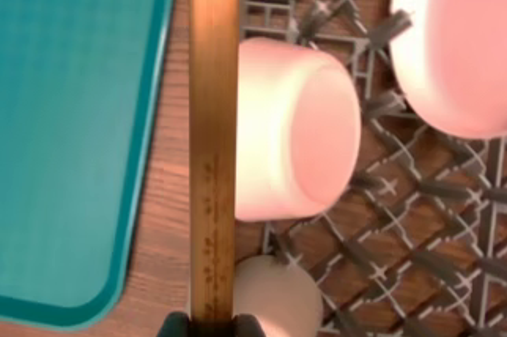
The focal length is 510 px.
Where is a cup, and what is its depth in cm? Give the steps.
Position in the image: (299, 109)
Endpoints: (296, 216), (300, 46)
Span in pixels = sqrt((300 - 296)^2 + (216 - 46)^2) = 170 px
Real span: about 9.7 cm
Distance from the camera = focal length * real span / span in pixels = 510 * 9.7 / 170 = 29.1 cm
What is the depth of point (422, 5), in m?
0.319
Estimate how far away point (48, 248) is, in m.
0.410
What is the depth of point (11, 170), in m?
0.410
